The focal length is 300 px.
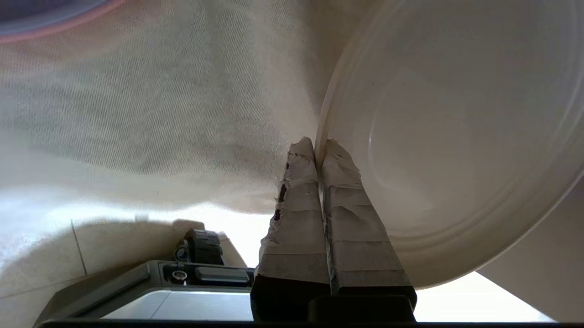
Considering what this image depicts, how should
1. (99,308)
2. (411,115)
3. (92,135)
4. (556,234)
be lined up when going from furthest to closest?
(99,308)
(556,234)
(411,115)
(92,135)

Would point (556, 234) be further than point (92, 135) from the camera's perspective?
Yes

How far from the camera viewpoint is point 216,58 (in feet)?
0.50

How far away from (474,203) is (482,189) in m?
0.01

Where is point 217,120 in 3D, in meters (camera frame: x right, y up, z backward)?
(-0.043, 0.027, -0.168)

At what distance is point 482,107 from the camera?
0.18 metres

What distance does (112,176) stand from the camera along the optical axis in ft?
0.55

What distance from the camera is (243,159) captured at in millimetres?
188

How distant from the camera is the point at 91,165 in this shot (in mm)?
158

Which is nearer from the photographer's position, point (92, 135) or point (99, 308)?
point (92, 135)

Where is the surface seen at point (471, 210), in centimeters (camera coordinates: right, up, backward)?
(11.9, -2.8, -19.6)

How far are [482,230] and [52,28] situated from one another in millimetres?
250

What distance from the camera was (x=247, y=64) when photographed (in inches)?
6.21

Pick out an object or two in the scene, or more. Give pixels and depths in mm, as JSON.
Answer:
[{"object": "plate", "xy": [456, 136], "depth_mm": 185}]

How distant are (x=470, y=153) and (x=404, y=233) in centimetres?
6.7

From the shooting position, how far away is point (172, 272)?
45.4cm

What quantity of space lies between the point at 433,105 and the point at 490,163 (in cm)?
6.2

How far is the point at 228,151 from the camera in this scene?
7.17 inches
